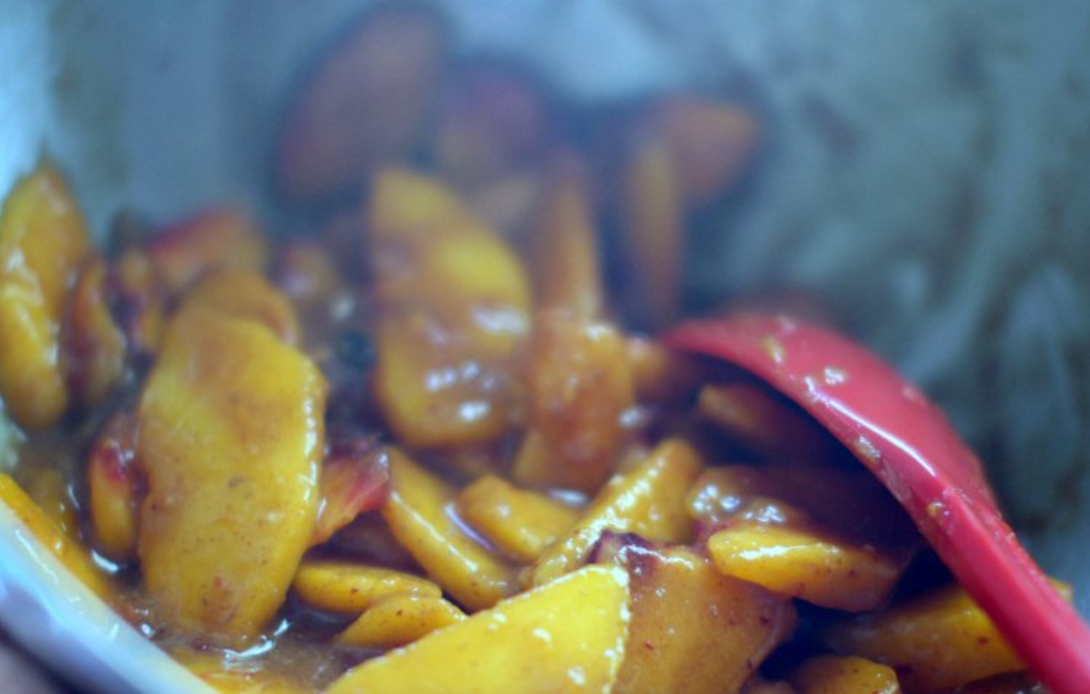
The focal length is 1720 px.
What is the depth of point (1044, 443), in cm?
36.6
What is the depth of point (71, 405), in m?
0.336
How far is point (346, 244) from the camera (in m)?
0.392
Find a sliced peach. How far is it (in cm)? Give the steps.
Location: (362, 103)
Opposite edges: (289, 198), (432, 10)
Span in pixels = sqrt((432 - 289)^2 + (198 - 10)^2) = 236 px
True span ≈ 5.5 cm
Depth = focal length * true span / span in pixels = 1720 * 5.5 / 236 = 40.1 cm
